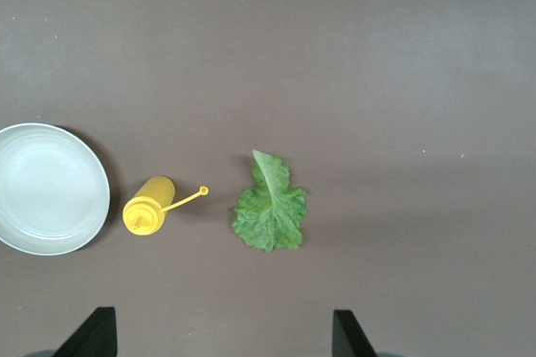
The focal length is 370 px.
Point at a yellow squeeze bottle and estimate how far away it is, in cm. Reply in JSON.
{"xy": [145, 212], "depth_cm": 42.1}
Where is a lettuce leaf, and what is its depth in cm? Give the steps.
Location: (270, 210)
Edges: (260, 248), (285, 166)
Apparent span = √((285 − 260)² + (248 − 166)²) = 86 px
True span ≈ 13.6 cm
Distance = focal length × true span ÷ apparent span = 370 × 13.6 ÷ 86 = 58.5 cm
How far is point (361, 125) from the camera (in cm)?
56.4
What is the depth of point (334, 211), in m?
0.59
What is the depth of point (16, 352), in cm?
61.3
